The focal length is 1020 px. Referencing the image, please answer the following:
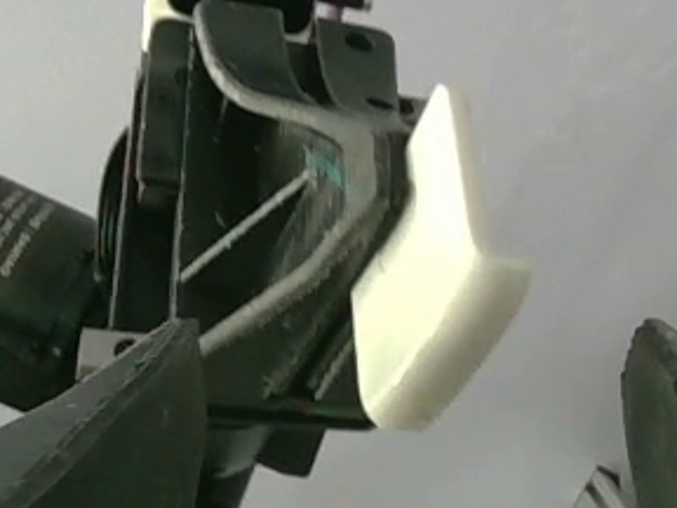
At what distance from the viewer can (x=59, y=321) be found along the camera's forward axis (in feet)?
0.977

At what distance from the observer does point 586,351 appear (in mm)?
765

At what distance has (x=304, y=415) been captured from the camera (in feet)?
0.713

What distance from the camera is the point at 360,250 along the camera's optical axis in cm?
16.0

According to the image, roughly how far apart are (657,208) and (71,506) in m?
0.705

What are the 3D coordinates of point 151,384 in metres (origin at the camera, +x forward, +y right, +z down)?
(0.119, -0.021, 0.015)

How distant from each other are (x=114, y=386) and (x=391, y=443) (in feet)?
2.210

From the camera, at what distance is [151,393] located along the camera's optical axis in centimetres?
11.9

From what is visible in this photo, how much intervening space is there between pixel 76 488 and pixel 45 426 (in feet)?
0.040

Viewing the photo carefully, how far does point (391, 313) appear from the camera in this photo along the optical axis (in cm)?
15.1

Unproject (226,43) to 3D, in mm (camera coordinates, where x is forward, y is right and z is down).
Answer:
(237, -25, -49)

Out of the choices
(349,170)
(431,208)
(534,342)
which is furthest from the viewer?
(534,342)

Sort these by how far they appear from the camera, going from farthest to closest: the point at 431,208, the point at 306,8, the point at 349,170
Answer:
the point at 306,8 → the point at 349,170 → the point at 431,208

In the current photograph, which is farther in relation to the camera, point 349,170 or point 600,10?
point 600,10

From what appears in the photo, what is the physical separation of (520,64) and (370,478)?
330 millimetres

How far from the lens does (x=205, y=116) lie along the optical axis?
0.239 m

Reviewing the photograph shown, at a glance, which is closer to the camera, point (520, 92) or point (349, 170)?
point (349, 170)

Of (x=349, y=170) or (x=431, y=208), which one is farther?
(x=349, y=170)

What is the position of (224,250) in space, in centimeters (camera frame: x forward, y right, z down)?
(20.7, -2.2, -0.1)

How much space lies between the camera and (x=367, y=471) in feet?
2.551

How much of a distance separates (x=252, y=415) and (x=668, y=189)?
0.597 meters

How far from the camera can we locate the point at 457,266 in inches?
5.26

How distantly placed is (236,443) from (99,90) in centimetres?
46.3
